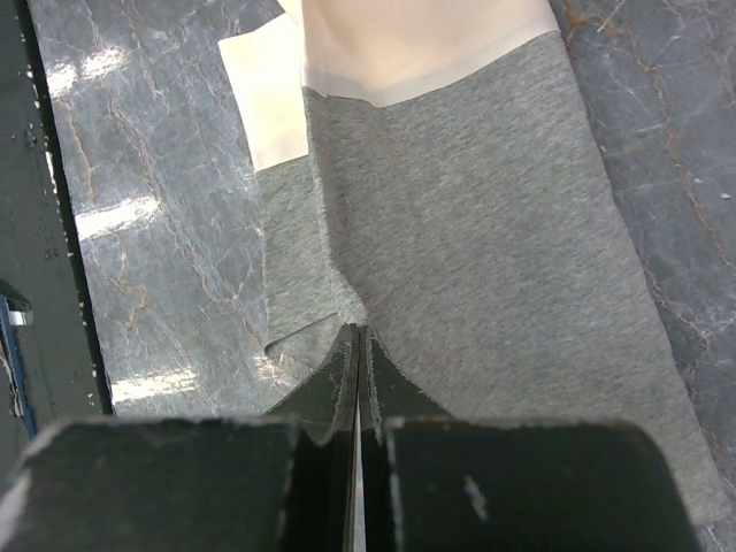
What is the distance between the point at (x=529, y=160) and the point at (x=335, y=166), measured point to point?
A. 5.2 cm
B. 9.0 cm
B
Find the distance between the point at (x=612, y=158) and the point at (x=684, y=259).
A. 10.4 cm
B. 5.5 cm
B
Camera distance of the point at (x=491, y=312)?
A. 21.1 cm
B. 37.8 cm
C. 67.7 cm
A
